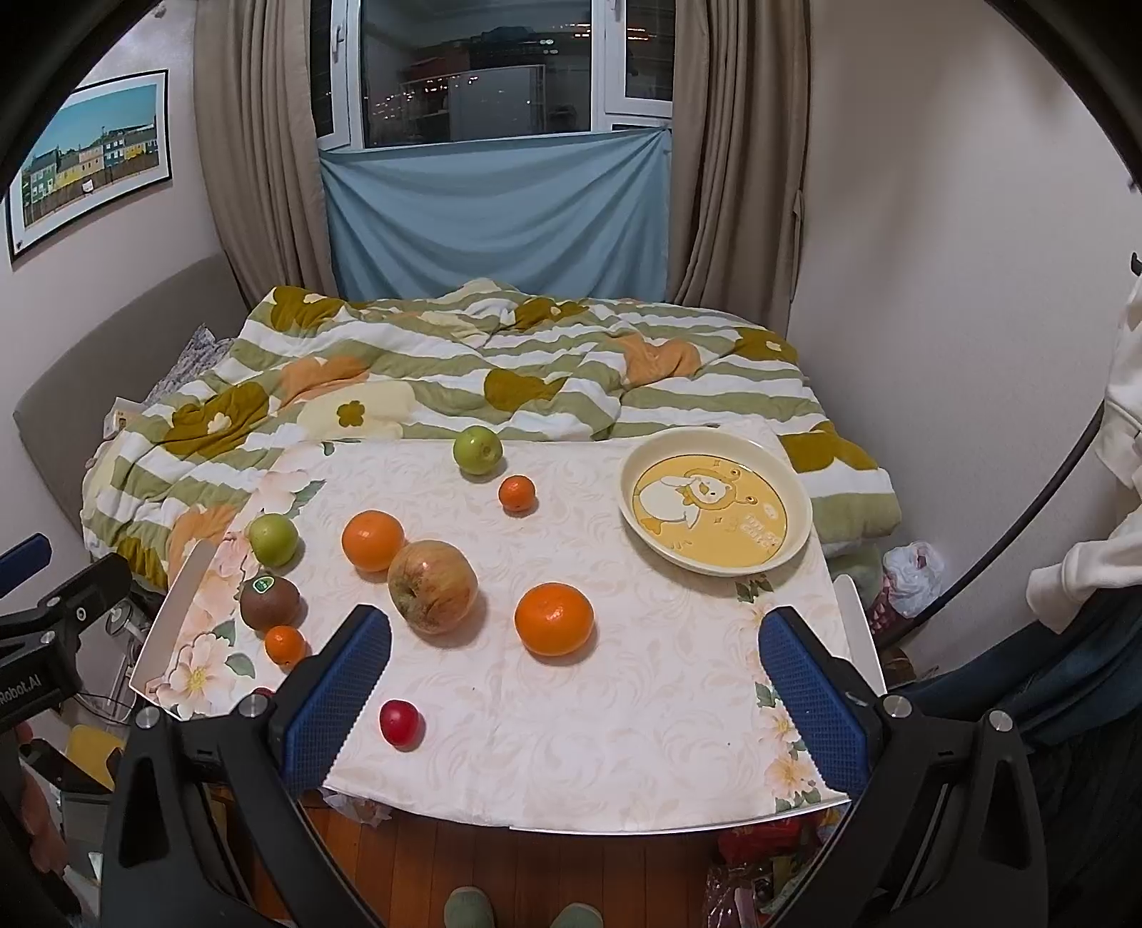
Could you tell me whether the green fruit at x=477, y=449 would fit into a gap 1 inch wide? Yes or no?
No.
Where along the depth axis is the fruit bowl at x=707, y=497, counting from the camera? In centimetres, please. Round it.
44 centimetres.
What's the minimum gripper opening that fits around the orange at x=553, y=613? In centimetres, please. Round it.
6 centimetres.
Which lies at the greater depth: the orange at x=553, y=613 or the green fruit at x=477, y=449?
The green fruit.
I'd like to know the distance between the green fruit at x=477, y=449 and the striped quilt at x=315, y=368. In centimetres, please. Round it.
76 centimetres.
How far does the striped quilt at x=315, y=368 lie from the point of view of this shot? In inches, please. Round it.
36 inches.
